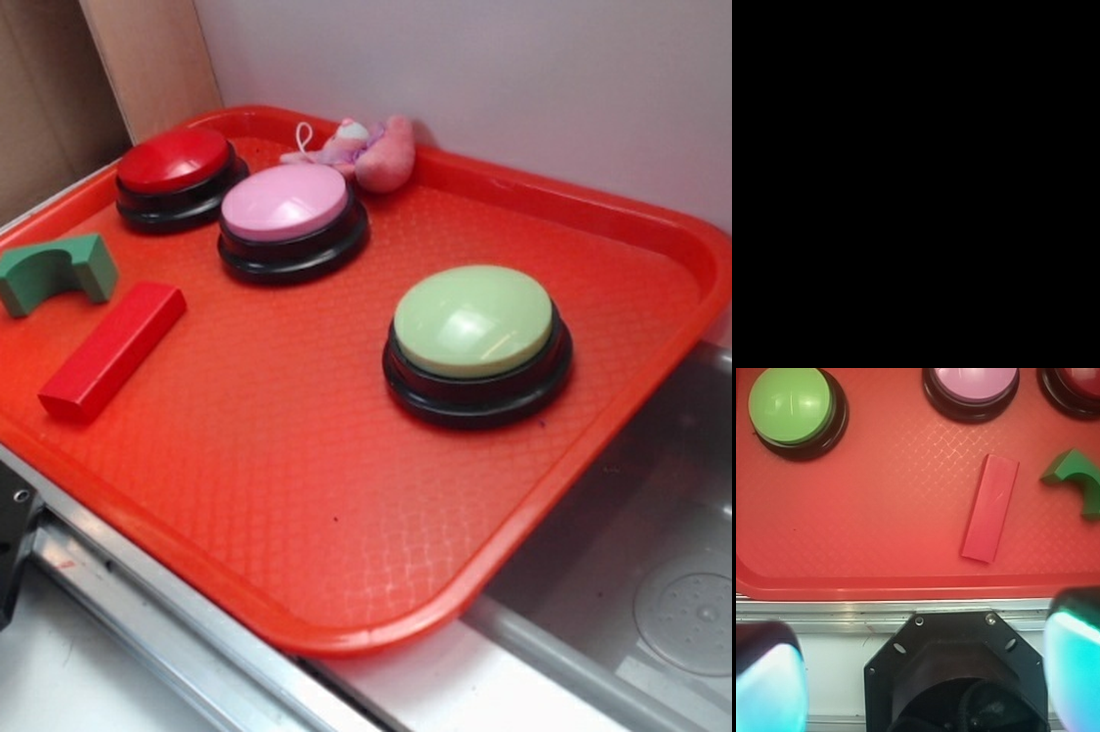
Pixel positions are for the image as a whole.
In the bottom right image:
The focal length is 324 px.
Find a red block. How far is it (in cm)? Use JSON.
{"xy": [990, 508], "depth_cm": 27.3}
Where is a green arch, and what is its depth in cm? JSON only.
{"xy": [1084, 483], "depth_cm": 28.0}
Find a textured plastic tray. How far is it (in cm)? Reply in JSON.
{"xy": [873, 549], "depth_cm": 28.4}
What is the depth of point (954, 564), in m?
0.28
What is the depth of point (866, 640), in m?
0.28
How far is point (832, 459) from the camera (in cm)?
28.6
